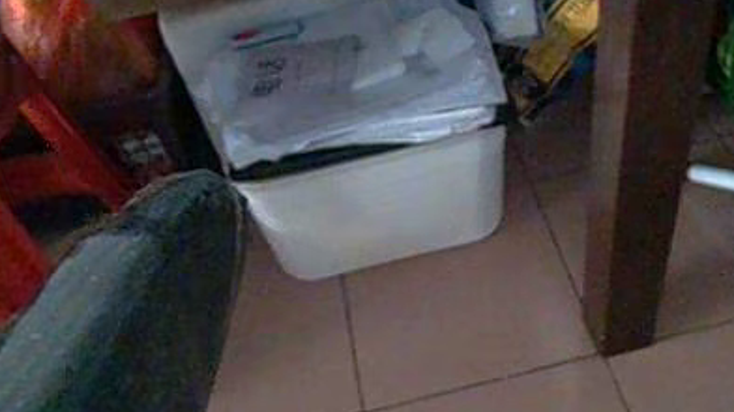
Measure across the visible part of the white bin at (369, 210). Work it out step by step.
Real span ≈ 29.9 cm
Edges: (260, 233), (502, 183)
Apparent span = √((502 - 260)² + (233 - 183)²) = 247 px
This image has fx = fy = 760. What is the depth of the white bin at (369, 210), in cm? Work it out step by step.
Depth = focal length × real span / apparent span = 760 × 29.9 / 247 = 92.0 cm
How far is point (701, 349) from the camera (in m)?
0.851
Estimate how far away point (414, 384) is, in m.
0.869
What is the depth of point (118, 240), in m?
0.076
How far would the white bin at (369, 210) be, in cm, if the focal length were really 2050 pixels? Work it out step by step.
Depth = focal length × real span / apparent span = 2050 × 29.9 / 247 = 248.2 cm
